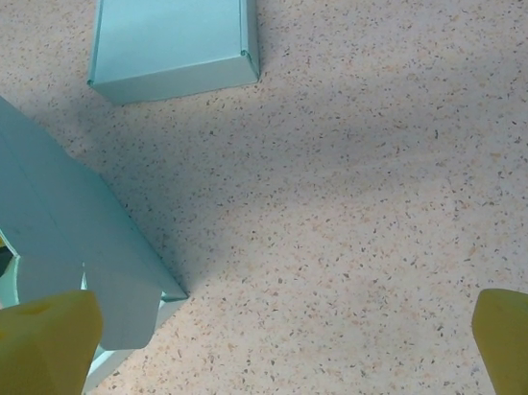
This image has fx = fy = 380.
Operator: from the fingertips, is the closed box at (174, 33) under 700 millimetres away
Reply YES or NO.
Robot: YES
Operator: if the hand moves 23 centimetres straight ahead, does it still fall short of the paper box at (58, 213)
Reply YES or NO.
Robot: NO
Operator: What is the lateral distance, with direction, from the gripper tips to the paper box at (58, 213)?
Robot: 11.5 centimetres left
